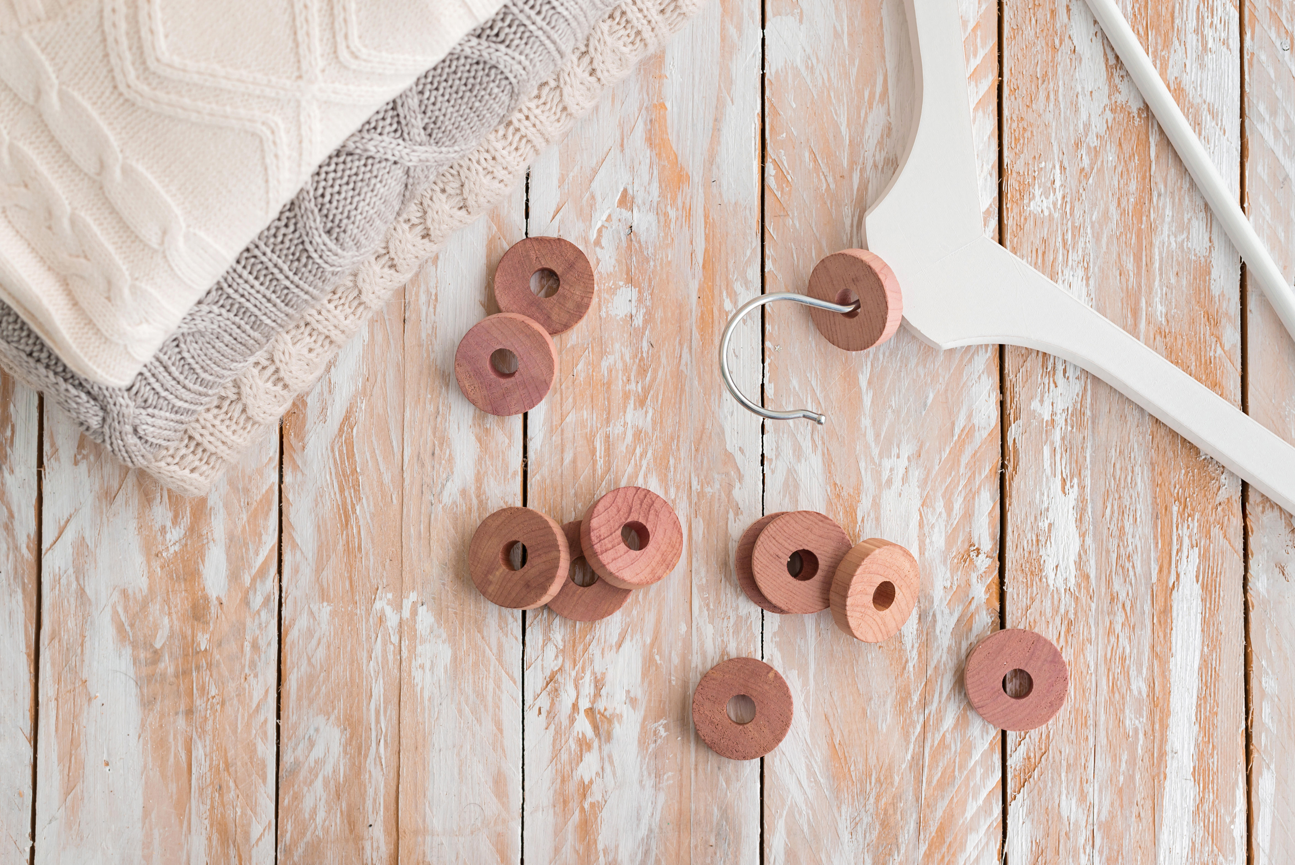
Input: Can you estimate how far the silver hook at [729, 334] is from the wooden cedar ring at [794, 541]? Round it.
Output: 8 centimetres
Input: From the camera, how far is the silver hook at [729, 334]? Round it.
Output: 33 centimetres
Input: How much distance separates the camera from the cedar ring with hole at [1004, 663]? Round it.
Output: 36 centimetres
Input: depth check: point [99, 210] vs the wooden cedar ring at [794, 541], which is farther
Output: The wooden cedar ring at [794, 541]
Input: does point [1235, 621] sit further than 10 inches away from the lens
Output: Yes
